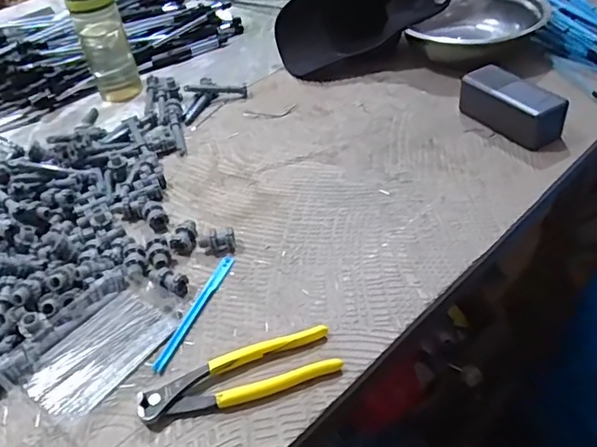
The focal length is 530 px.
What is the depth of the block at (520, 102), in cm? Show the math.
Edges: (461, 83), (562, 131)
Real span parallel to the image plane ~ 13.8 cm
Span in pixels = sqrt((562 - 461)**2 + (131 - 83)**2) = 112 px
Distance = focal length * real span / span in pixels = 530 * 13.8 / 112 = 65.3 cm
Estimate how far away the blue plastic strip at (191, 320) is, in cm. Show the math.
Edges: (232, 256), (154, 372)
Real span parallel to the image plane ~ 13.5 cm
Span in pixels = sqrt((232 - 154)**2 + (372 - 256)**2) = 140 px
Distance = focal length * real span / span in pixels = 530 * 13.5 / 140 = 51.1 cm
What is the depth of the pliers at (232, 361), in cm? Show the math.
Edges: (145, 424), (342, 359)
Real span parallel to the image plane ~ 17.4 cm
Span in pixels = sqrt((342 - 145)**2 + (424 - 359)**2) = 207 px
Distance = focal length * real span / span in pixels = 530 * 17.4 / 207 = 44.6 cm
